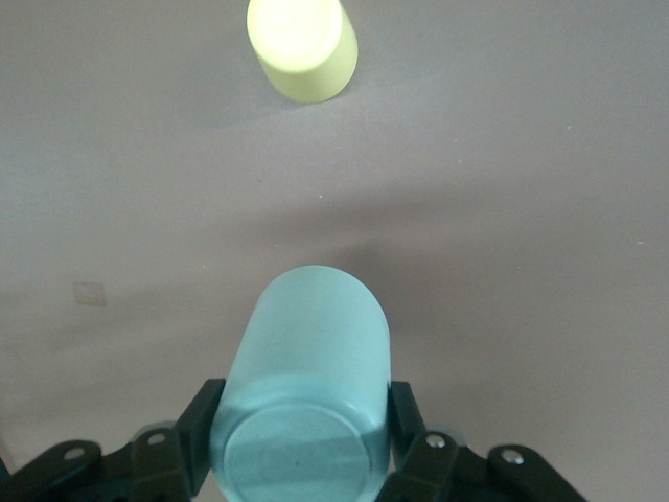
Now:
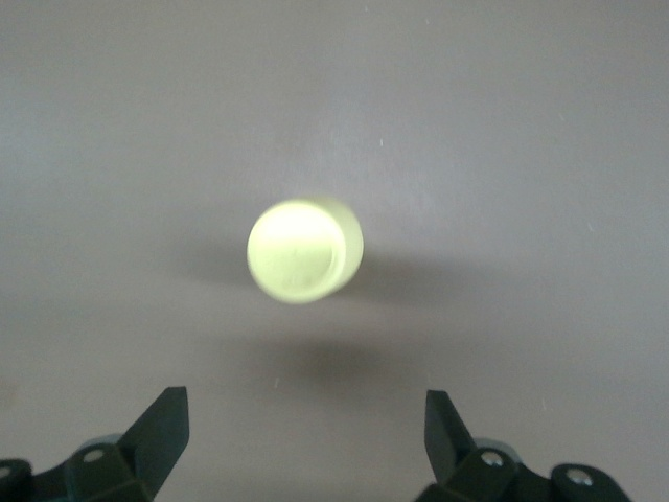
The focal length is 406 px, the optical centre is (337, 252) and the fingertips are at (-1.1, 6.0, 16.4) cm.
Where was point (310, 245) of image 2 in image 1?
[307, 7]
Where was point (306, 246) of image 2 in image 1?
[303, 8]
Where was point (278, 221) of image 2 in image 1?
out of view
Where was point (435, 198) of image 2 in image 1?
out of view
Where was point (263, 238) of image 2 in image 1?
[261, 10]
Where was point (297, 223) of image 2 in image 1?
out of view
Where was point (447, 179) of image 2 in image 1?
out of view
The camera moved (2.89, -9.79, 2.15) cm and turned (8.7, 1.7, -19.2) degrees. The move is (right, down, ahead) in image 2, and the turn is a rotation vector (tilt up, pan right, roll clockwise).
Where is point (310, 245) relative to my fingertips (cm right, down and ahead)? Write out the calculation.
Match in image 1: (307, 7)
Lens distortion: small
Corrected for the turn = (307, 7) rotated by (-8.7, -1.7, 19.2) degrees = (364, 85)
Shift in y = 85 - 245 = -160 px
Pixels from centre = 85 - 252 = -167 px
Depth = (focal length * move down - pixels from centre * move ahead) / shift = (406 * (-9.79) - (-167) * 2.15) / (-160) = (-3974.74 - (-359.05)) / (-160) = -3615.69 / (-160) = 22.6 cm
Right of the camera = (x - centre x) * depth / focal length = (310 - 337) * 22.6 / 406 = -1.5 cm
Down from the camera = (y - centre y) * depth / focal length = (245 - 252) * 22.6 / 406 = -0.4 cm
Offset = (right, down, depth) - fingertips = (-1.5, -0.4, 22.6) - (-1.1, 6.0, 16.4) = (-0.4, -6.4, 6.2) cm
Between the fingers? no
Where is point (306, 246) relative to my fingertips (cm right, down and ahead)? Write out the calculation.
Match in image 1: (303, 8)
Lens distortion: small
Corrected for the turn = (303, 8) rotated by (-8.7, -1.7, 19.2) degrees = (360, 85)
Shift in y = 85 - 246 = -161 px
Pixels from centre = 85 - 252 = -167 px
Depth = (focal length * move down - pixels from centre * move ahead) / shift = (406 * (-9.79) - (-167) * 2.15) / (-161) = (-3974.74 - (-359.05)) / (-161) = -3615.69 / (-161) = 22.5 cm
Right of the camera = (x - centre x) * depth / focal length = (306 - 337) * 22.5 / 406 = -1.7 cm
Down from the camera = (y - centre y) * depth / focal length = (246 - 252) * 22.5 / 406 = -0.3 cm
Offset = (right, down, depth) - fingertips = (-1.7, -0.3, 22.5) - (-1.1, 6.0, 16.4) = (-0.6, -6.3, 6.1) cm
Between the fingers? no
